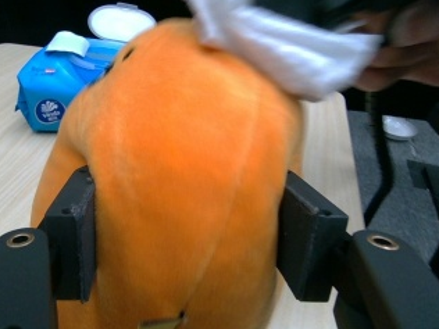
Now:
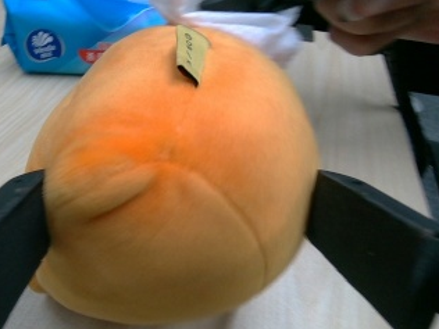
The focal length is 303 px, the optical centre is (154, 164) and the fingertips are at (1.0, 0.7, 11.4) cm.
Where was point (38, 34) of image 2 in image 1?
[45, 102]
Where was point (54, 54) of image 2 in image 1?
[59, 118]
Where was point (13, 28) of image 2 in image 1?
[25, 97]
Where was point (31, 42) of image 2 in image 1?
[40, 108]
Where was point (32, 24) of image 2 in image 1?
[41, 95]
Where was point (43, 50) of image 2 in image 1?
[50, 115]
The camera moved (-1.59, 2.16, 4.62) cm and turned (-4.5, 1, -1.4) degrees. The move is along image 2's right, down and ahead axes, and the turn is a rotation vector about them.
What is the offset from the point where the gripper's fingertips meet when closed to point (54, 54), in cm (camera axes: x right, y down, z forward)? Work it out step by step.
Match in image 1: (59, 118)
Lens distortion: small
Corrected for the turn = (59, 118) rotated by (4.5, -1, 1.4) degrees = (53, 91)
Disparity in y = 91 − 54 = 37 px
Pixels from centre = 91 − 164 = -73 px
Depth = (focal length × move down − pixels from centre × move ahead) / disparity = (303 × 2.16 − (-73) × 4.62) / 37 = (654.48 − (-337.26)) / 37 = 991.74 / 37 = 26.8 cm
Right of the camera = (x − centre x) × depth / focal length = (54 − 154) × 26.8 / 303 = -8.8 cm
Down from the camera = (y − centre y) × depth / focal length = (54 − 164) × 26.8 / 303 = -9.7 cm
Offset = (right, down, depth) − fingertips = (-8.8, -9.7, 26.8) − (1.0, 0.7, 11.4) = (-9.8, -10.4, 15.4) cm
Would the fingertips close on that exact spot? no
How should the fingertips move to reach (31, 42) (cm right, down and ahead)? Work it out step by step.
Match in image 1: (40, 108)
Lens distortion: small
Corrected for the turn = (40, 108) rotated by (4.5, -1, 1.4) degrees = (33, 80)
Disparity in y = 80 − 42 = 38 px
Pixels from centre = 80 − 164 = -84 px
Depth = (focal length × move down − pixels from centre × move ahead) / disparity = (303 × 2.16 − (-84) × 4.62) / 38 = (654.48 − (-388.08)) / 38 = 1042.56 / 38 = 27.4 cm
Right of the camera = (x − centre x) × depth / focal length = (31 − 154) × 27.4 / 303 = -11.1 cm
Down from the camera = (y − centre y) × depth / focal length = (42 − 164) × 27.4 / 303 = -11.0 cm
Offset = (right, down, depth) − fingertips = (-11.1, -11.0, 27.4) − (1.0, 0.7, 11.4) = (-12.1, -11.7, 16.0) cm
Would the fingertips close on that exact spot? no
